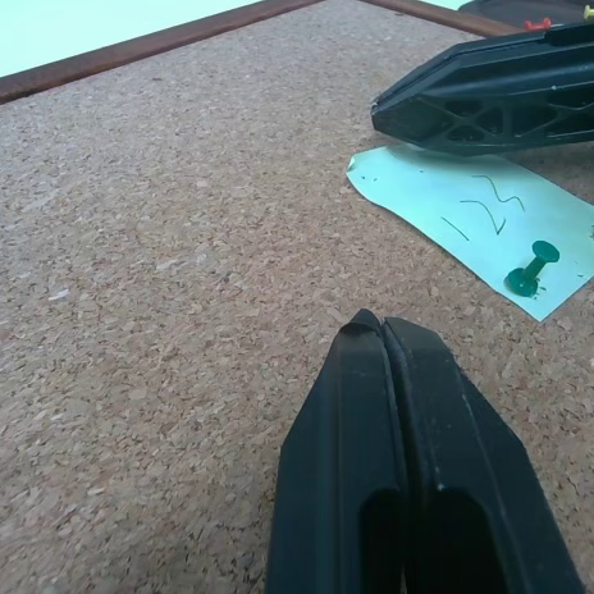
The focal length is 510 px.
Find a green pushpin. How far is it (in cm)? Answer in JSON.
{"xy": [522, 280], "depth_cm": 12.3}
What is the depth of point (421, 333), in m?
0.093
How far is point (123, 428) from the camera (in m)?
0.094
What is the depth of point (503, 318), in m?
0.118
